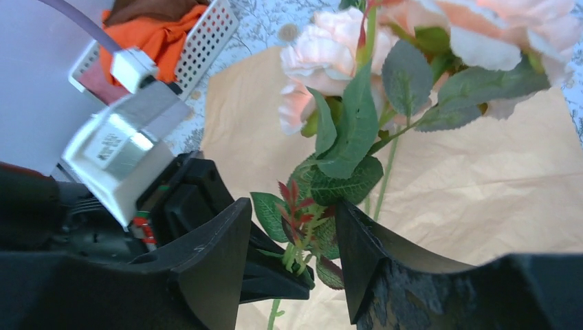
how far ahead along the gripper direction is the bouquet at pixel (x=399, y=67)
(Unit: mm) 18 millimetres
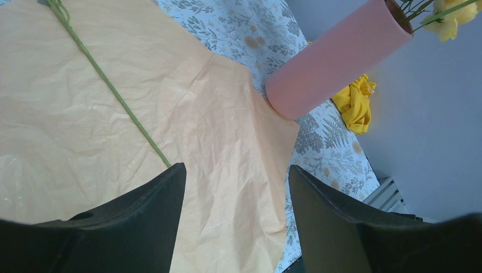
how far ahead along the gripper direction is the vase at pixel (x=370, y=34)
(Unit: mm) 288 millimetres
